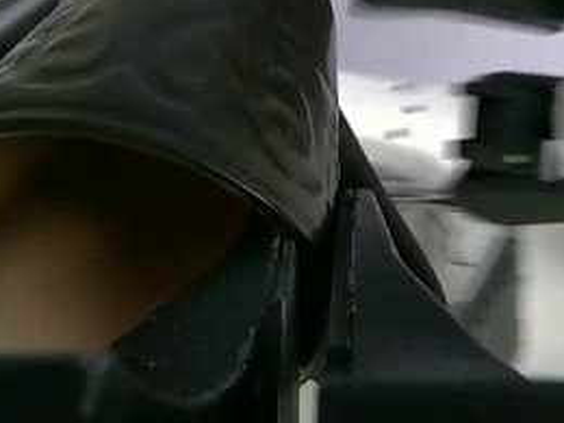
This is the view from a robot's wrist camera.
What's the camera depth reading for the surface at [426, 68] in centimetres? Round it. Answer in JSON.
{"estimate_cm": 85}
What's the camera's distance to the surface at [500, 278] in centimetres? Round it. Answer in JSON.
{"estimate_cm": 81}
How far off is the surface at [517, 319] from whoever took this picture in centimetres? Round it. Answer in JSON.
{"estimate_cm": 90}
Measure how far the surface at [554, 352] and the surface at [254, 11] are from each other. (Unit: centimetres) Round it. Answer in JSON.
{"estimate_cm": 107}
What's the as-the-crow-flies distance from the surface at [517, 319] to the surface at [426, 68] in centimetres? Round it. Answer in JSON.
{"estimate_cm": 29}
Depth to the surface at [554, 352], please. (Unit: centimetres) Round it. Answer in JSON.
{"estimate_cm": 113}
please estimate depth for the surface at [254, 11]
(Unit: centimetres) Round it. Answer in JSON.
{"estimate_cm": 15}
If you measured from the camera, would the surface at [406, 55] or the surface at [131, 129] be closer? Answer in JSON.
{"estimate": "surface at [131, 129]"}
